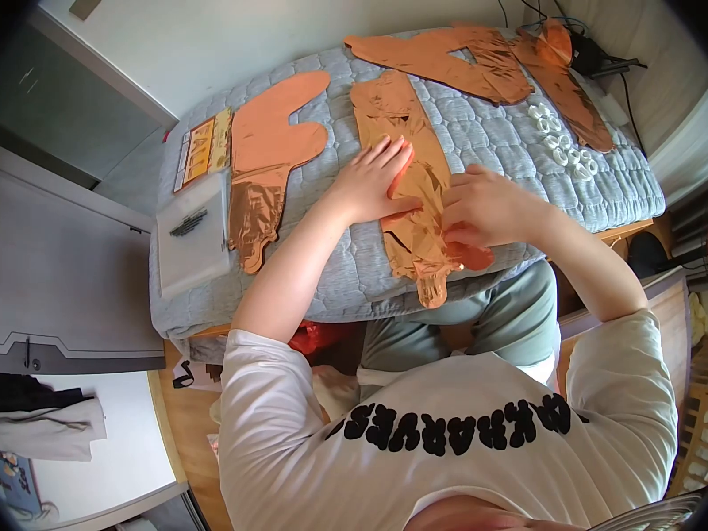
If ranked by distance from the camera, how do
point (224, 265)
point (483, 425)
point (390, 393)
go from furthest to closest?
point (224, 265)
point (390, 393)
point (483, 425)

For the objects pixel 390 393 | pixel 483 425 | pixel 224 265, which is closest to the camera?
pixel 483 425

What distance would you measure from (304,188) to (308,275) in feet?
0.52

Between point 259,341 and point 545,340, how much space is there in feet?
1.70

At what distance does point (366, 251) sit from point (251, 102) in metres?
0.45

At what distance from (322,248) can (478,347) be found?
37.2cm

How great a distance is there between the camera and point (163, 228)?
0.49m

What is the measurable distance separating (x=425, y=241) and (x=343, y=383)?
17.86 inches

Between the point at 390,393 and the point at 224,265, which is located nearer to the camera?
the point at 390,393

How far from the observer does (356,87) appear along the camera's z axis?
1.459 ft

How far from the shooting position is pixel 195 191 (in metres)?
0.48

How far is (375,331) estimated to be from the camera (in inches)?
23.48

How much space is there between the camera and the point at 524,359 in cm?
42.2

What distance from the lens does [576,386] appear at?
250mm

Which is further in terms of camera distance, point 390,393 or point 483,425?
point 390,393

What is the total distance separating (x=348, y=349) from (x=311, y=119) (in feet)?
3.06

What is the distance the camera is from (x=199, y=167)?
497 millimetres

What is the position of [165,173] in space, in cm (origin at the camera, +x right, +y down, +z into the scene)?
(-46.8, -23.5, 52.8)

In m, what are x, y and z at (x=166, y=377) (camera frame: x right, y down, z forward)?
(-1.101, 0.642, 1.211)

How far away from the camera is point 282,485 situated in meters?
0.18

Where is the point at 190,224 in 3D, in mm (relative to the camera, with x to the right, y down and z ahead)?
(-324, -85, 466)

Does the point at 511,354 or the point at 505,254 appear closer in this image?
the point at 505,254

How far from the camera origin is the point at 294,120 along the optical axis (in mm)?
470
